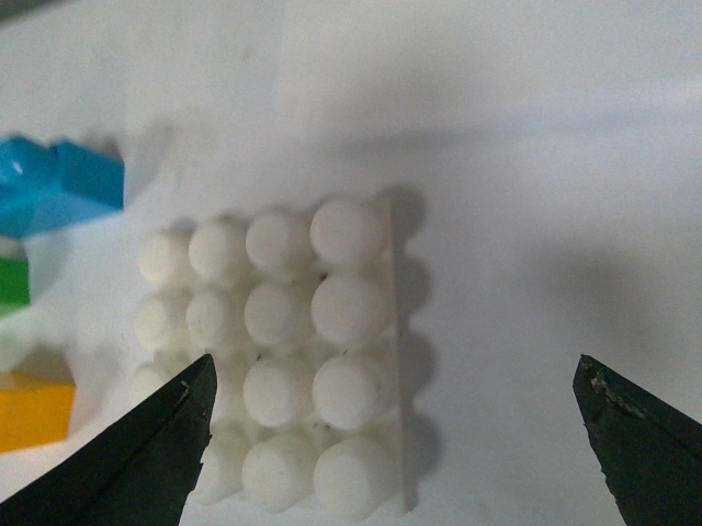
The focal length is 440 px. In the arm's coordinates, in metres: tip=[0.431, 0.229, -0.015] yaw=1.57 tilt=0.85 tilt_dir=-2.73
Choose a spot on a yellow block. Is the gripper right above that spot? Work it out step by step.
Yellow block: pixel (35, 404)
Where the gripper would land: (443, 369)
Gap right in the image ≈ -0.195 m
Gap up in the image ≈ -0.019 m
Image right, in the arm's axes = (cos(yaw), sin(yaw)) = (cos(1.57), sin(1.57)) = (0.001, 1.000)
Image up, in the arm's axes = (-sin(yaw), cos(yaw)) = (-1.000, 0.001)
Move = gap right × image right + gap up × image up = -0.195 × (0.001, 1.000) + (-0.019) × (-1.000, 0.001) = (0.019, -0.195) m
Target = tip + move = (0.431, 0.229) + (0.019, -0.195) = (0.450, 0.034) m
Distance to move = √(0.019² + (-0.195)²) = 0.196 m
Lined up (within 0.02 m)? 0.196 ≥ 0.02, so no
